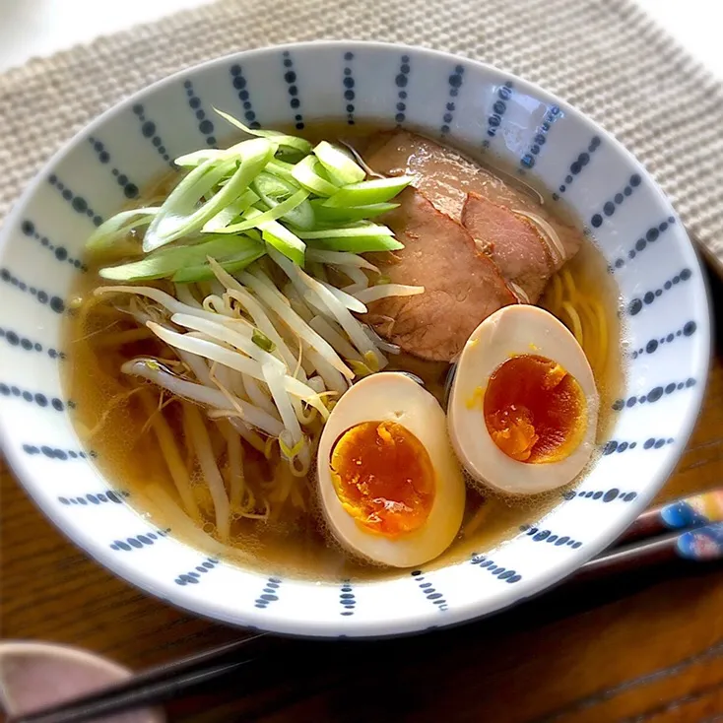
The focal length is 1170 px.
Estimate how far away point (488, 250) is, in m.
0.370
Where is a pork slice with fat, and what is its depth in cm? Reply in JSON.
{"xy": [440, 279], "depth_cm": 36.5}
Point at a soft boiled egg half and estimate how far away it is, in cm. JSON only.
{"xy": [390, 472], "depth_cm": 33.2}
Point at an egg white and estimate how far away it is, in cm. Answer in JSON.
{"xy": [441, 456], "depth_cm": 33.6}
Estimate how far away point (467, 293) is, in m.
0.363
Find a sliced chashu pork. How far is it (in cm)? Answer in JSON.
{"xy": [460, 182], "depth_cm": 38.8}
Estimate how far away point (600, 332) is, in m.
0.369
